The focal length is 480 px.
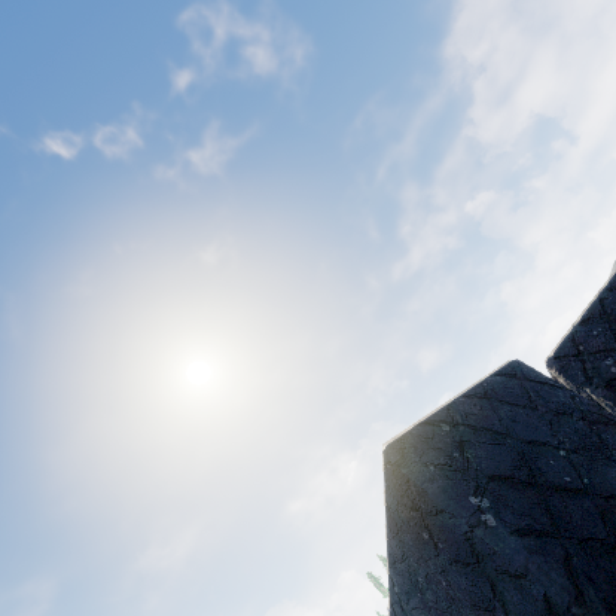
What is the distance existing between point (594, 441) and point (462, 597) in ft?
3.43

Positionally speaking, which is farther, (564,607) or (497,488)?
(497,488)

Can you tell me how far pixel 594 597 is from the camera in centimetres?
161

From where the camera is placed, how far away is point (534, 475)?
2.07m

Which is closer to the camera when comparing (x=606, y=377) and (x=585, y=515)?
(x=585, y=515)

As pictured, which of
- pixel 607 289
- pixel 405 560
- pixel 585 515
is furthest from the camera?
pixel 607 289

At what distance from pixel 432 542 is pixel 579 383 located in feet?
7.76

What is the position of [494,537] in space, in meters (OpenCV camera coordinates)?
(0.68, 0.86, 1.76)

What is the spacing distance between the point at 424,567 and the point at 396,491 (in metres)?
0.34

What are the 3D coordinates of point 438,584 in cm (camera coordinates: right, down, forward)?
(54, 116, 197)

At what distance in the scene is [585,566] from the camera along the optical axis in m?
1.71

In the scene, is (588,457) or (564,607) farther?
(588,457)

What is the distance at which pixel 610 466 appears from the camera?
223 cm

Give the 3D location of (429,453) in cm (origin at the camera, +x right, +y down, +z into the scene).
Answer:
(51, 63, 204)

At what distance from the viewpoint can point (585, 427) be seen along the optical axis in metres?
2.45

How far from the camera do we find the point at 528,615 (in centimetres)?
170

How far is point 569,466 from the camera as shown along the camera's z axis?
2165 millimetres

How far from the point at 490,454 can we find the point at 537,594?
0.58 metres

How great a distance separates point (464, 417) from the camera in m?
2.31

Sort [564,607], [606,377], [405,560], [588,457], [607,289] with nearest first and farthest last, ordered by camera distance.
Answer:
[564,607], [405,560], [588,457], [606,377], [607,289]

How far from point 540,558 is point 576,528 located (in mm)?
264

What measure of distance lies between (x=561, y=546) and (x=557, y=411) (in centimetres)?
91

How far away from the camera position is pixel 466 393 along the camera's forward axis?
249 centimetres
